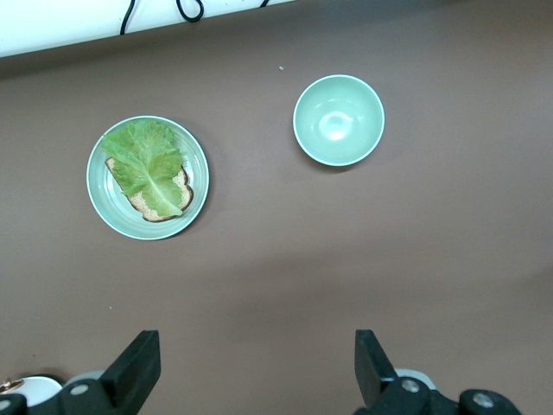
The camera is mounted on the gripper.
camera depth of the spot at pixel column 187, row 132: 52.8 centimetres
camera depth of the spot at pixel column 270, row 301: 56.2 centimetres
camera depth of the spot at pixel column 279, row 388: 56.8 centimetres
